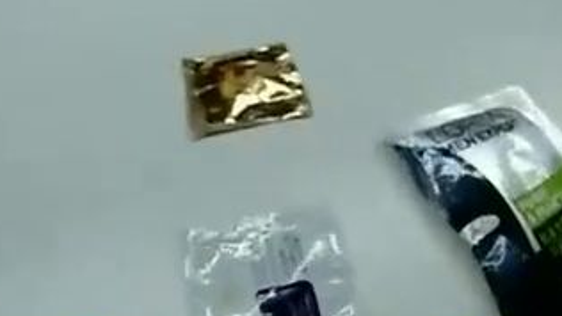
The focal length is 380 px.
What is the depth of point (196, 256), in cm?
14.7
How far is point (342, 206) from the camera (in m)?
0.159
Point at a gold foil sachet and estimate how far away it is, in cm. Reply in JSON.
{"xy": [251, 87], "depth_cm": 20.1}
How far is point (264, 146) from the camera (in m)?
0.178
